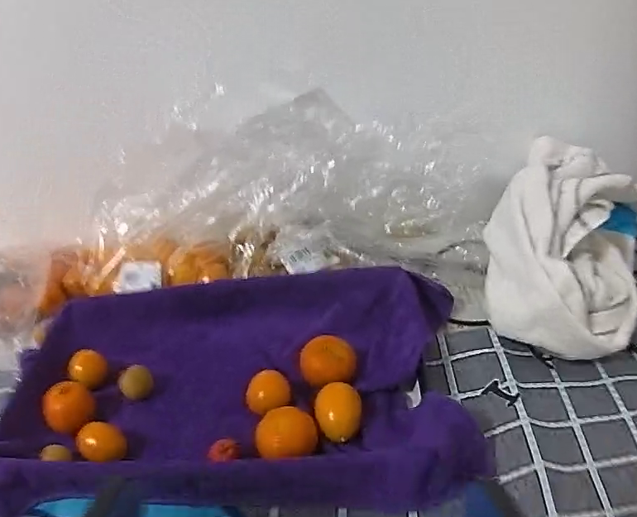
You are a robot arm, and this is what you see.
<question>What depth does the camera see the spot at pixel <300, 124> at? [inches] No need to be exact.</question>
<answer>It's roughly 21 inches from the lens.</answer>
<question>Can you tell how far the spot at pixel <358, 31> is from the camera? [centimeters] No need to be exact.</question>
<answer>Maybe 51 centimeters.</answer>
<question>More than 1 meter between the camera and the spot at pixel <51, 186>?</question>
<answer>nope</answer>
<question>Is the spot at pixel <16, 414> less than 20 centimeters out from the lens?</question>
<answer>nope</answer>
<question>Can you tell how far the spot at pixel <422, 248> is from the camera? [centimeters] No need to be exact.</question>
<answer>Around 51 centimeters.</answer>
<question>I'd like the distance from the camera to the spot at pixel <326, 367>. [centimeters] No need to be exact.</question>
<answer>I'd estimate 36 centimeters.</answer>
